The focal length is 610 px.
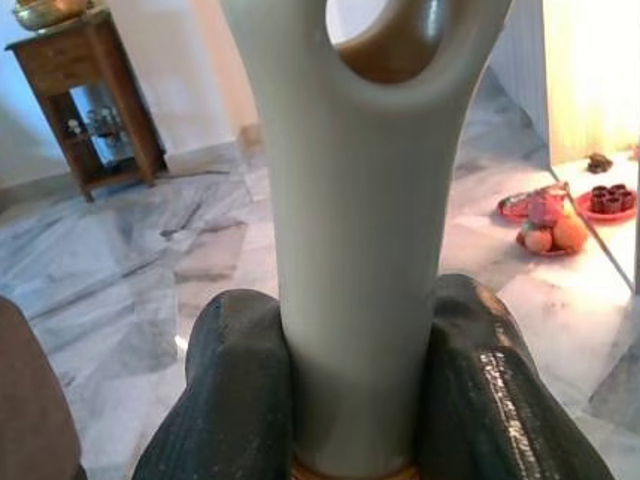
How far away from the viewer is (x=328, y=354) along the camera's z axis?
0.077 meters

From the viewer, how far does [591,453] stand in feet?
0.211

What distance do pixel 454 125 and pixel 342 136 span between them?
0.043ft

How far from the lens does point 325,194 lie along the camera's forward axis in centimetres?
6.6

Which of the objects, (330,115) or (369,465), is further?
(369,465)

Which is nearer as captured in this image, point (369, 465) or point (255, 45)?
point (255, 45)

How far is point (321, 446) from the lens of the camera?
0.085m

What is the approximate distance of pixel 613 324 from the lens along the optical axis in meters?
1.219

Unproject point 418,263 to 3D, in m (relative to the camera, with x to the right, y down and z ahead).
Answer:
(0.012, 0.003, 0.072)

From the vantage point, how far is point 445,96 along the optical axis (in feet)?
0.211

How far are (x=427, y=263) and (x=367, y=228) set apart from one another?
0.035 ft

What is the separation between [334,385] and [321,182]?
0.028 metres

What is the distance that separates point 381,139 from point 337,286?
0.72 inches

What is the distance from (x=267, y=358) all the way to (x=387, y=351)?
0.015 m

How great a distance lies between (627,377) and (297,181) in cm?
119.6

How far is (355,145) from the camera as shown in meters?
0.063

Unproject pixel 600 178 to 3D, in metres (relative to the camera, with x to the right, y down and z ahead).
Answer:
(0.752, -0.165, 1.664)

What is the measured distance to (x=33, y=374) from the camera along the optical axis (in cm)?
99.9

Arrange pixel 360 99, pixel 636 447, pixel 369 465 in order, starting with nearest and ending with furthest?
pixel 360 99
pixel 369 465
pixel 636 447

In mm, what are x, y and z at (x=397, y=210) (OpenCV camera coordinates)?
(8, -3, 67)

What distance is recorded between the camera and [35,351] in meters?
1.022

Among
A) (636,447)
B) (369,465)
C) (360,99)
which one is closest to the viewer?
(360,99)

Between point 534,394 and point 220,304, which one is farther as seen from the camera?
point 220,304
